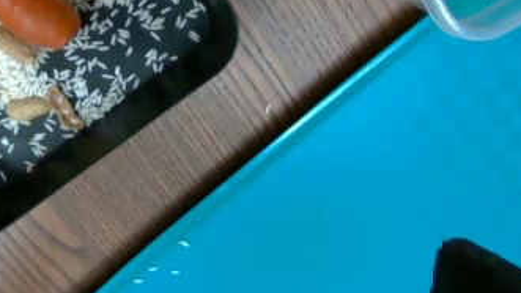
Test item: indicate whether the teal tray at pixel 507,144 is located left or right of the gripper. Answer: Hmm, right.
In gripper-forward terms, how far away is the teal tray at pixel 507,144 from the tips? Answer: Close to 19.0 centimeters.
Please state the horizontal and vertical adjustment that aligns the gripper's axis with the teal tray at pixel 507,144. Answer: The gripper should go 19.3 centimeters right and 10.1 centimeters down.
